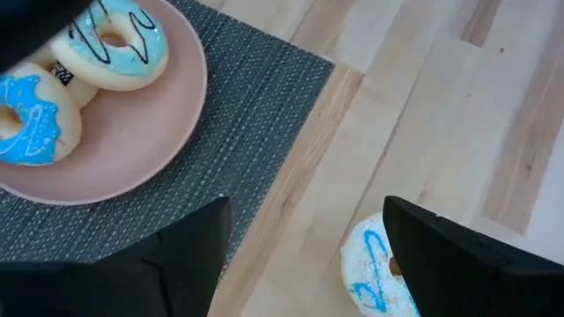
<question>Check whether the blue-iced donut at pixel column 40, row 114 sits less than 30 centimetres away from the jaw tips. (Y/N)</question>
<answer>Y</answer>
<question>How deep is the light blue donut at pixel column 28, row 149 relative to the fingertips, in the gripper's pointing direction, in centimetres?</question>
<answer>9.9</answer>
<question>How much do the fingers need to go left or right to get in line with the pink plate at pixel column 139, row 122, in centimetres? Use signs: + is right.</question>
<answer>-13.4</answer>
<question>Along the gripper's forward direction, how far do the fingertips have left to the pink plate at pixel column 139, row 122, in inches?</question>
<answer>5.6</answer>
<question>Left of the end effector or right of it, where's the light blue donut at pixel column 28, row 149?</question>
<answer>left</answer>
